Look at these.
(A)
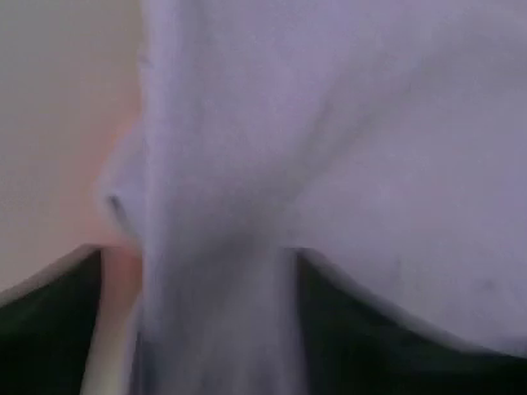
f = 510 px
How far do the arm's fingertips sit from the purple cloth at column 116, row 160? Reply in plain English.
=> From the end effector fingertips to the purple cloth at column 116, row 160 it is 20.4 centimeters.
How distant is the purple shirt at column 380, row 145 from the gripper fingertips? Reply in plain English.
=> The Euclidean distance from the gripper fingertips to the purple shirt at column 380, row 145 is 11.9 centimeters.
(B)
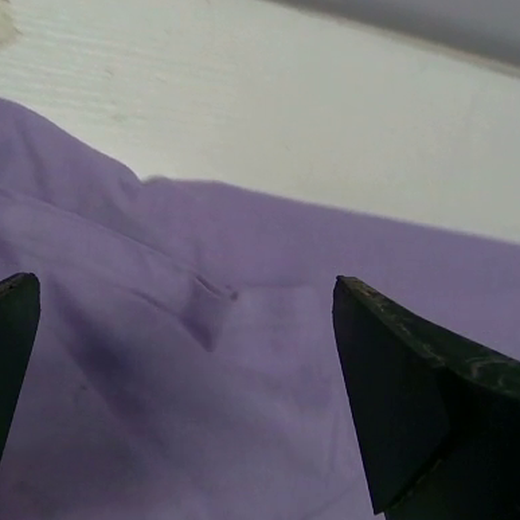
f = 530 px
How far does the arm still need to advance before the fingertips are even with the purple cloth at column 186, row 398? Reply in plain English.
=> The forward offset of the purple cloth at column 186, row 398 from the gripper's fingertips along the gripper's axis is 1.2 centimeters.
